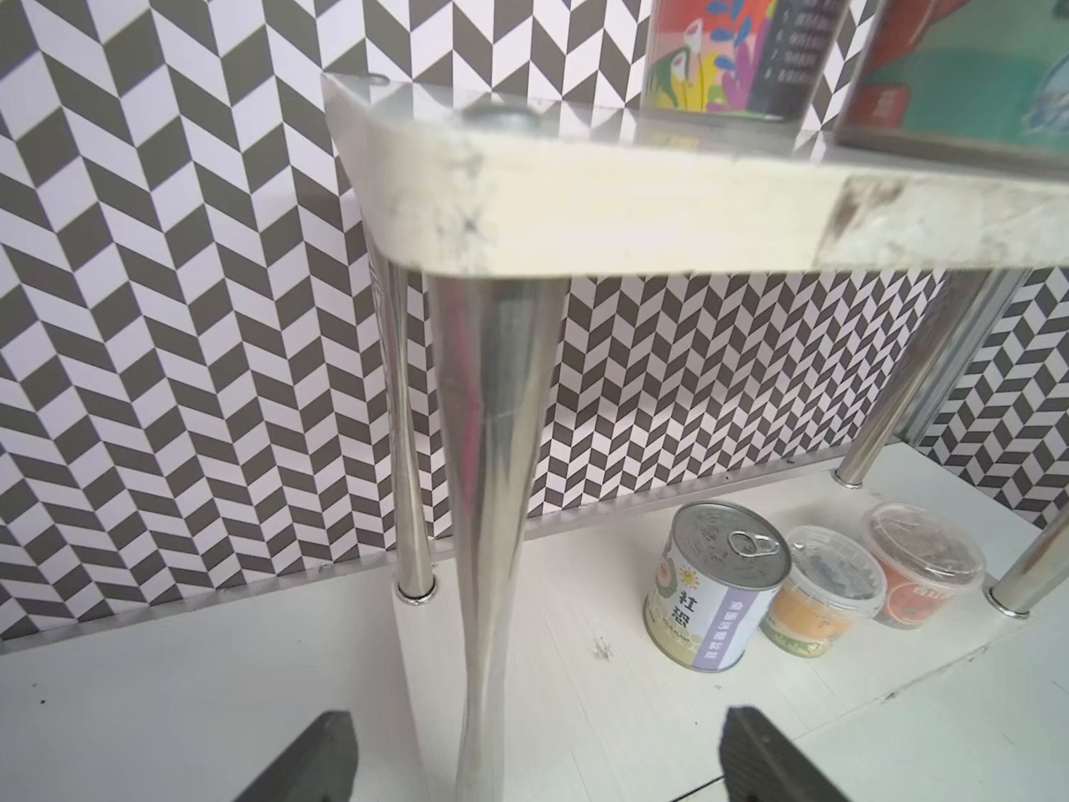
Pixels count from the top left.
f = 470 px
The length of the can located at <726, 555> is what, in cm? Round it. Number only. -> 11
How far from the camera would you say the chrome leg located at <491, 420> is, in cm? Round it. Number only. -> 9
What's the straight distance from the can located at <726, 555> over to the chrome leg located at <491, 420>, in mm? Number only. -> 254
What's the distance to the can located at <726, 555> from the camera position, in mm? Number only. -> 294
